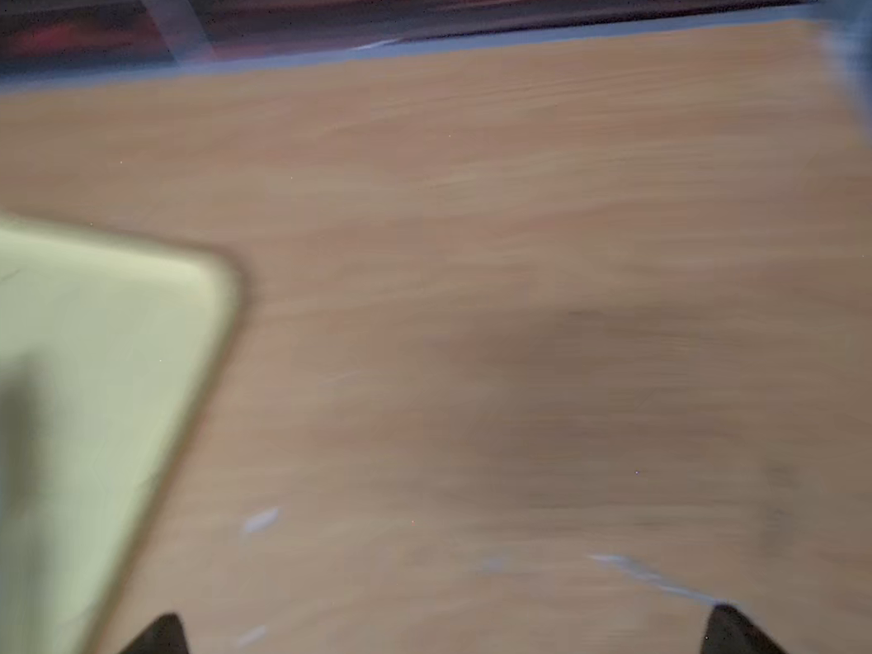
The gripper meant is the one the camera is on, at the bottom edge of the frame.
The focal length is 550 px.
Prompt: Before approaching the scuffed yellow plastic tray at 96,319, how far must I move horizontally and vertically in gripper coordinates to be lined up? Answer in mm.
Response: It's 196 mm to the left and 52 mm down in the gripper's frame.

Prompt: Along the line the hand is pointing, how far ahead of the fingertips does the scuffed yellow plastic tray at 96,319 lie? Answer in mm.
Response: Estimated 221 mm.

